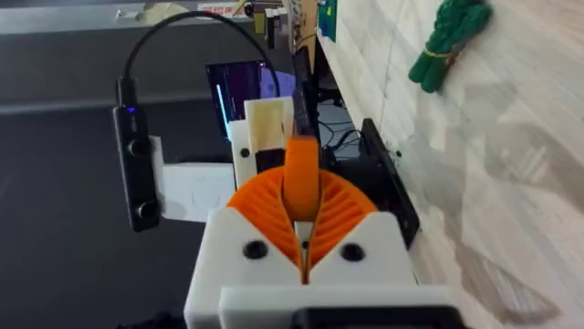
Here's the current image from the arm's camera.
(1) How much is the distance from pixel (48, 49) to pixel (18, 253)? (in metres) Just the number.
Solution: 2.11
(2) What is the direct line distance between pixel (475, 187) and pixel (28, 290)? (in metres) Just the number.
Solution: 2.58
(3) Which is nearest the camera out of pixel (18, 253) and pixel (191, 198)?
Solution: pixel (191, 198)
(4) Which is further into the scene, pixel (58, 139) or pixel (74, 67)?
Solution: pixel (74, 67)
